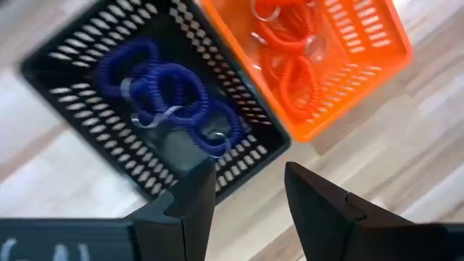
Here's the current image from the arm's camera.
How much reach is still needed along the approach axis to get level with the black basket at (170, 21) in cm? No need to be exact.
Looks like 11 centimetres.
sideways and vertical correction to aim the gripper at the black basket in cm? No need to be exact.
6 centimetres left and 8 centimetres up.
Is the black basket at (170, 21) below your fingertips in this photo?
No.
